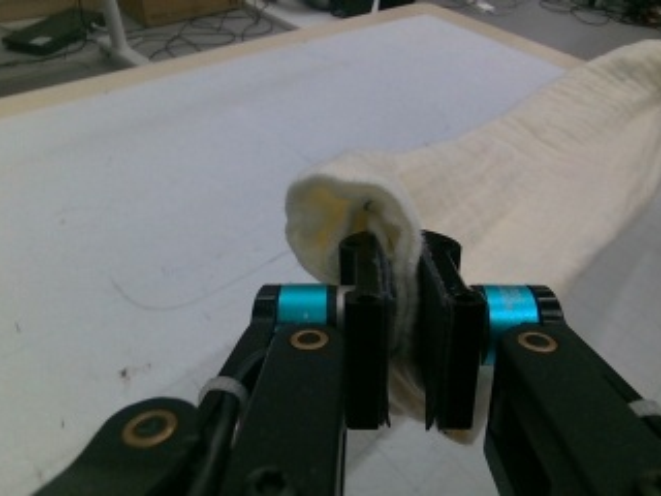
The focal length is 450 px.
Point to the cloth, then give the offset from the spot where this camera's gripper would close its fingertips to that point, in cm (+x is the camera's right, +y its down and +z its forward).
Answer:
[533, 187], offset (7.0, -3.3, 7.1)

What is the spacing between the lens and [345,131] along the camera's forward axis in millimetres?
343

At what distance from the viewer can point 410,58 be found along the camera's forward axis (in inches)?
17.74

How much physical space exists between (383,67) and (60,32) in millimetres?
1992

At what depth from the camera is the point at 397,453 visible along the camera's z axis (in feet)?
0.573

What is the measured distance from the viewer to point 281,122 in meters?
0.346

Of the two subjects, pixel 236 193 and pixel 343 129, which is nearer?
pixel 236 193

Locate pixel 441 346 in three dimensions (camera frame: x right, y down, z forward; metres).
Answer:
(0.020, 0.017, 0.079)

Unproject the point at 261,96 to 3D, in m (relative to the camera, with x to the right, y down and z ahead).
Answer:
(-0.057, -0.126, 0.374)

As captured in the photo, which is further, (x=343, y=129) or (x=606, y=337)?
(x=343, y=129)

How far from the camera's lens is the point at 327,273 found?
0.393ft

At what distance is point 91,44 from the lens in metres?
1.930

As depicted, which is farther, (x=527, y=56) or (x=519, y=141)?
(x=527, y=56)

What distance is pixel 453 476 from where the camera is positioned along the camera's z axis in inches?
6.68

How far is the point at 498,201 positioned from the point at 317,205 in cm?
9.3

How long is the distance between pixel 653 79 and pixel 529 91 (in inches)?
7.30

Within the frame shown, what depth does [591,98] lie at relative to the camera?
22.4cm

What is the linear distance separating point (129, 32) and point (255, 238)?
222.2 centimetres
